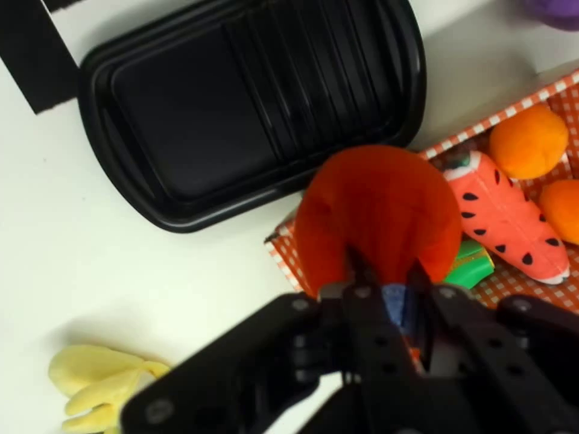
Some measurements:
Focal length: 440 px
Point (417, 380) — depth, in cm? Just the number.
8.6
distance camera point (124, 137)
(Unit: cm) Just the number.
35.9
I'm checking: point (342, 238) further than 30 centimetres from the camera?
no
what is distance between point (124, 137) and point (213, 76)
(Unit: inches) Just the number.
3.4
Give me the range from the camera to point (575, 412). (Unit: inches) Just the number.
3.0
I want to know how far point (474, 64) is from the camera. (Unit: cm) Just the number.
35.9
